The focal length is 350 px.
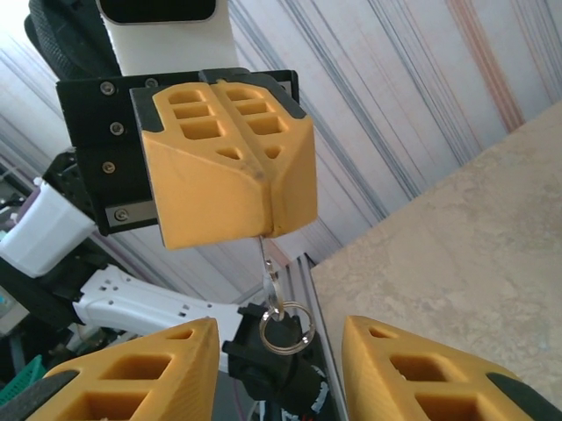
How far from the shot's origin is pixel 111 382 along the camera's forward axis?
6.2cm

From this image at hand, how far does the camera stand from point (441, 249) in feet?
1.64

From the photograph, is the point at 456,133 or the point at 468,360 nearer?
the point at 468,360

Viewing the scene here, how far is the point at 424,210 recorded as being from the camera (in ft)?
1.93

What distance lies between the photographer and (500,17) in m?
0.57

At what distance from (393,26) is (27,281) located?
634 mm

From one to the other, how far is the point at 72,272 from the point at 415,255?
1.525ft

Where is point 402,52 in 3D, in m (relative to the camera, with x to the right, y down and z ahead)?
(0.212, -0.268, 0.589)

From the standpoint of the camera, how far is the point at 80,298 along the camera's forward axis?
1.283 feet

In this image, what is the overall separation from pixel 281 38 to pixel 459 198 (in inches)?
15.38

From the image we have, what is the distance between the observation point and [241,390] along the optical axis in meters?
0.55

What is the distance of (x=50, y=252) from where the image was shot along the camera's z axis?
0.34 m

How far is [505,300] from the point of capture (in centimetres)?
38.3

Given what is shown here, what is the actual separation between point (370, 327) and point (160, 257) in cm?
69.6

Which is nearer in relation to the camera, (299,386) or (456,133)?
(299,386)

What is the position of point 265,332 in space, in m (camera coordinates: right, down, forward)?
(-0.015, 0.141, 0.391)

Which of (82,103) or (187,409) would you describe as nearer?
(187,409)

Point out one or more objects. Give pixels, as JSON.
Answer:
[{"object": "key", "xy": [265, 261]}]
